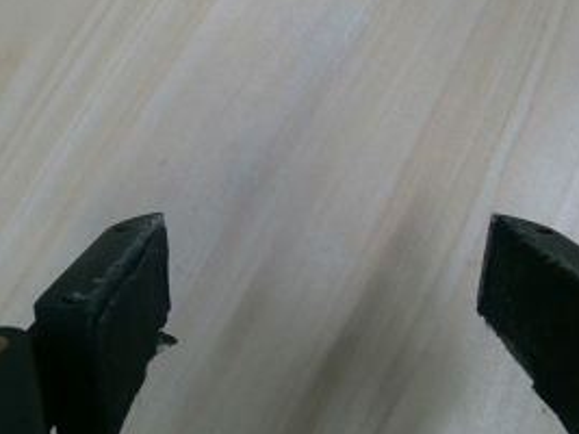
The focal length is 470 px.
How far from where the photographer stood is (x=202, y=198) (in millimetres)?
143

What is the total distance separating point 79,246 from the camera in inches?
5.56

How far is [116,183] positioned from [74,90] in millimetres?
37

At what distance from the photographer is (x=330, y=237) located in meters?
0.139

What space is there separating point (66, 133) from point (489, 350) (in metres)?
0.143

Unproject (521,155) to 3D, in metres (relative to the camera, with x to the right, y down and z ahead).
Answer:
(0.070, -0.019, 0.142)

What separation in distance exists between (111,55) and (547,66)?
5.59 inches

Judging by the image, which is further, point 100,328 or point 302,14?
point 302,14

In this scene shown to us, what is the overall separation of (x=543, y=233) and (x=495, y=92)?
0.074m

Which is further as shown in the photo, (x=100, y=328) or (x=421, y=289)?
(x=421, y=289)

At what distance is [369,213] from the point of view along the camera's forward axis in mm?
140

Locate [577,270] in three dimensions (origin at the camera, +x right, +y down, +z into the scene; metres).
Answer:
(0.046, 0.008, 0.075)

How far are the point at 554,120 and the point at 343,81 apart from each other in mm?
66

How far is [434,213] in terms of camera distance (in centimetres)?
13.9

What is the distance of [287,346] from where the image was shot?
13.2 cm

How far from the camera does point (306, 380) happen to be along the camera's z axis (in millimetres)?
129

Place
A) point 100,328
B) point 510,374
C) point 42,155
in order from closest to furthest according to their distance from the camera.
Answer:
point 100,328, point 510,374, point 42,155

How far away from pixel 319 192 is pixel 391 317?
1.65 inches

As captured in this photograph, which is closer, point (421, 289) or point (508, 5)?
point (421, 289)

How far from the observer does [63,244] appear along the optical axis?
14.2 centimetres

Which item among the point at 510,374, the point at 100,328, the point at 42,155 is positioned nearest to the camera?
the point at 100,328

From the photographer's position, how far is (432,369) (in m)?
0.129

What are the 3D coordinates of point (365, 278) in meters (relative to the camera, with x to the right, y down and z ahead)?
(0.022, 0.018, 0.136)
